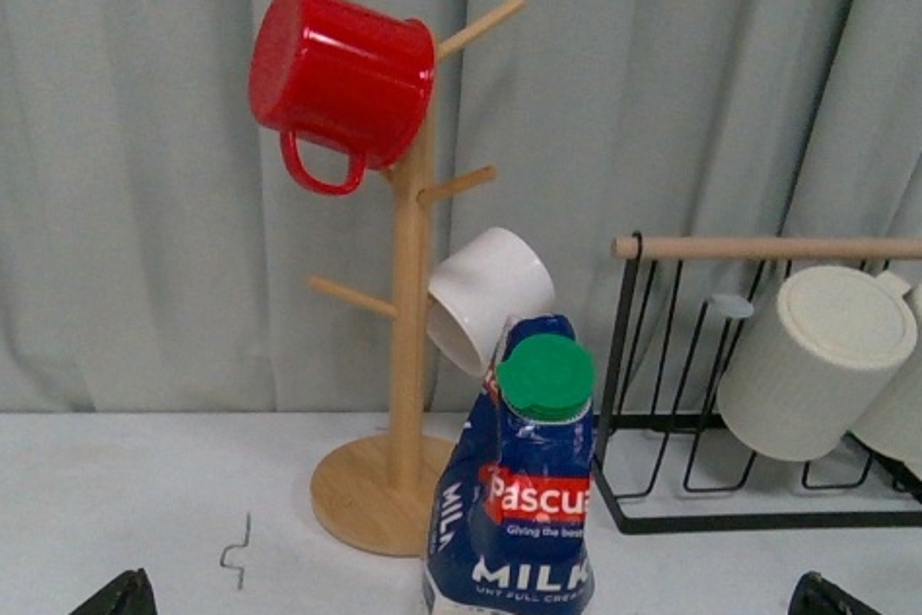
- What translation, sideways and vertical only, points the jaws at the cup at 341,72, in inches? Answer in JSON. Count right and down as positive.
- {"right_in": -1.1, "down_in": -1.1}
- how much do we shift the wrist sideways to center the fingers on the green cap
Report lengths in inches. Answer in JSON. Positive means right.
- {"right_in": 1.8}
